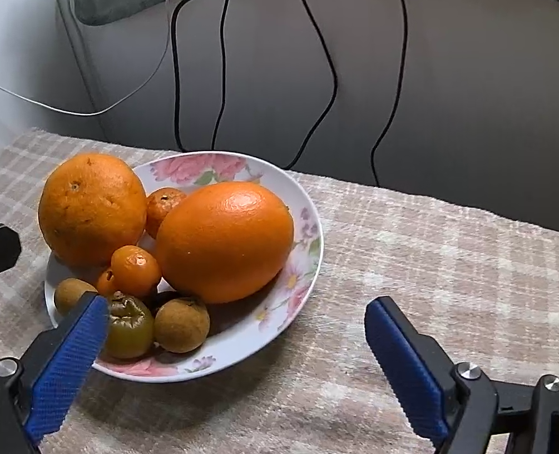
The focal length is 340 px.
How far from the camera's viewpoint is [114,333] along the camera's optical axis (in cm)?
14.4

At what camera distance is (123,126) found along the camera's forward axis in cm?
53.2

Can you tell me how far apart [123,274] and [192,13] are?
333 mm

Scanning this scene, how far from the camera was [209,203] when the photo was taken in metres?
0.166

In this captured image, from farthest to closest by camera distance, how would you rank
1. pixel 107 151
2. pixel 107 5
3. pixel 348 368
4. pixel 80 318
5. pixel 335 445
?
pixel 107 5 > pixel 107 151 > pixel 348 368 > pixel 335 445 > pixel 80 318

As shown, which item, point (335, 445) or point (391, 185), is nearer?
point (335, 445)

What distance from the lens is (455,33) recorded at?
25.9 cm

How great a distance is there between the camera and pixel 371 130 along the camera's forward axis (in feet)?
1.236

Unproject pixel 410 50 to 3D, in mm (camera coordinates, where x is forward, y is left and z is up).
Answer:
(292, -137, 172)

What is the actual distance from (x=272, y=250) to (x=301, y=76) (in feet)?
0.866

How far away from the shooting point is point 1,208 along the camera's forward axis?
28.2 cm

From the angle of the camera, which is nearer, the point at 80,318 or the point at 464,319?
the point at 80,318

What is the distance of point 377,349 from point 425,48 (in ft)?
0.989

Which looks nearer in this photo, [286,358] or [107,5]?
[286,358]

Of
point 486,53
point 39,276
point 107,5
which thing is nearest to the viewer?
point 39,276

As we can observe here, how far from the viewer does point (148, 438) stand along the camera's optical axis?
148mm

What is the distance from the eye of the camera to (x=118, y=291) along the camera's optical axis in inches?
6.18

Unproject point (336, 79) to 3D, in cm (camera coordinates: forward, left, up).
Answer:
(34.7, -6.6, 16.0)

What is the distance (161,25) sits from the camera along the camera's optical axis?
1.187 ft

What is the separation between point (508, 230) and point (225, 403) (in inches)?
9.36

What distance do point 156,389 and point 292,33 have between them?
348mm

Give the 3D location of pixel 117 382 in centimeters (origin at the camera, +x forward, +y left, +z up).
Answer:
(16.9, 9.1, -9.4)

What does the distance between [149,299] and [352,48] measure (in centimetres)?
30.4
